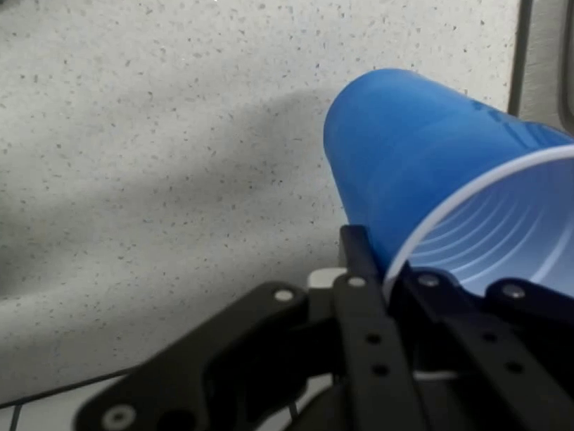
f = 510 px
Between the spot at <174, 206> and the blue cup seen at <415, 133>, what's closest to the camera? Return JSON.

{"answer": "blue cup seen at <415, 133>"}

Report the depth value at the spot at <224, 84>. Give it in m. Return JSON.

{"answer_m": 0.290}

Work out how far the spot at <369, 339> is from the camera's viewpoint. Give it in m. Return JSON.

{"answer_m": 0.099}

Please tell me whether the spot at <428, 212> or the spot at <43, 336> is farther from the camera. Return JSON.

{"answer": "spot at <43, 336>"}

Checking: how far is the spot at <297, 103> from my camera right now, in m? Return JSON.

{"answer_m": 0.307}

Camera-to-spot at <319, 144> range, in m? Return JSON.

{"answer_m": 0.327}

